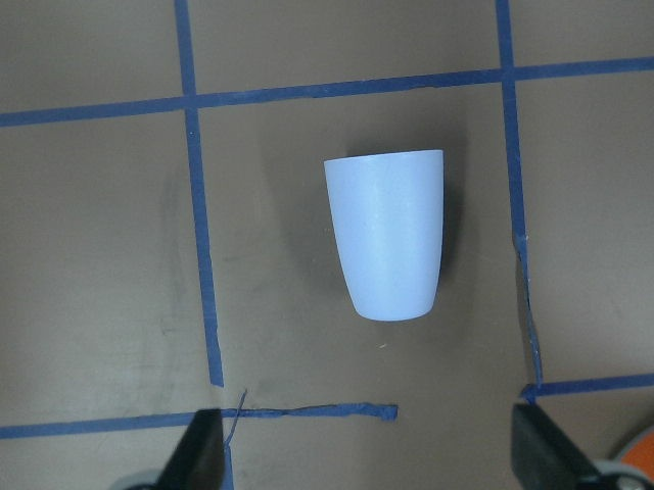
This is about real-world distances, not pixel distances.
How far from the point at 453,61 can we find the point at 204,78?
18.1 centimetres

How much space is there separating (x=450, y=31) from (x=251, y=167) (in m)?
0.17

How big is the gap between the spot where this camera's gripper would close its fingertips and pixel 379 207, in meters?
0.15

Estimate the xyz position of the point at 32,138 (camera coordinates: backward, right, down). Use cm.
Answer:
(-34.9, -21.8, -8.0)

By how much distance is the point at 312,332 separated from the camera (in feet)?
1.17

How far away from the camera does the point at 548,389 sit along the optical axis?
359 mm

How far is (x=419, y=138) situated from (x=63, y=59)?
26.6 centimetres

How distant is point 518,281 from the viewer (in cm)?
35.4

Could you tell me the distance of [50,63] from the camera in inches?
13.60

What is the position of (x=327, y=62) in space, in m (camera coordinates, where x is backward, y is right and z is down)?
(-0.344, -0.001, -0.133)

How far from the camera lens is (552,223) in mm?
351

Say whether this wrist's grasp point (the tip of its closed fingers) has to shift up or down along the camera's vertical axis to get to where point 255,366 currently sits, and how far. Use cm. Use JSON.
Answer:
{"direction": "down", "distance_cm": 3.3}

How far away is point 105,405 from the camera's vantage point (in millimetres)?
361

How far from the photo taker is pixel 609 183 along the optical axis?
1.145 ft

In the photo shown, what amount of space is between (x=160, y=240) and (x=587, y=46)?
342 mm

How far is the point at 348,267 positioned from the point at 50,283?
0.23 m

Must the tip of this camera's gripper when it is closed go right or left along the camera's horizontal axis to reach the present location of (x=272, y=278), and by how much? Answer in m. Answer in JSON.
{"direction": "left", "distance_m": 0.054}

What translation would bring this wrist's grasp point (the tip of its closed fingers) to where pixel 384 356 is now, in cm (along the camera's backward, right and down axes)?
(-19.8, 3.0, 2.5)

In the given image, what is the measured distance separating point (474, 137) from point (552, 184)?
6.7 centimetres

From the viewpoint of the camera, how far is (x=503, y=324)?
35.6 centimetres

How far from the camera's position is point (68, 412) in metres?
0.36

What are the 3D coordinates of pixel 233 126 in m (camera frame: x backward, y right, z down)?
(-0.348, -0.069, -0.088)
